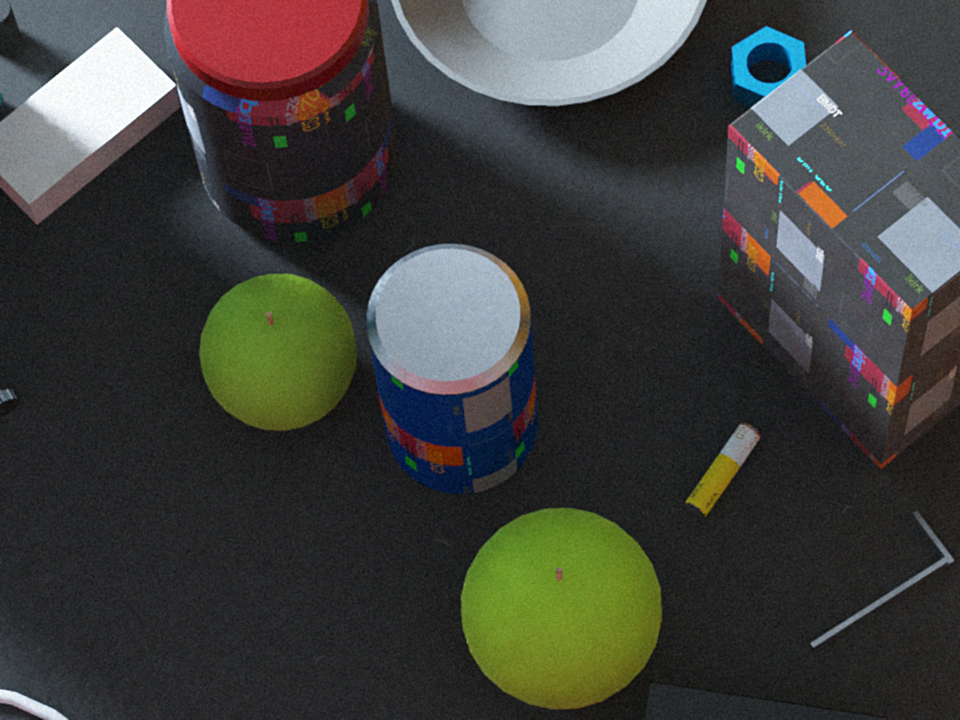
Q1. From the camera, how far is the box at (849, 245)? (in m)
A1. 1.28

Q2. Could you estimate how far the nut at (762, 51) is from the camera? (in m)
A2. 1.50

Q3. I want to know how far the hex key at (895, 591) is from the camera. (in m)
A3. 1.40

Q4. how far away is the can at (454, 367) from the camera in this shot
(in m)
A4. 1.32

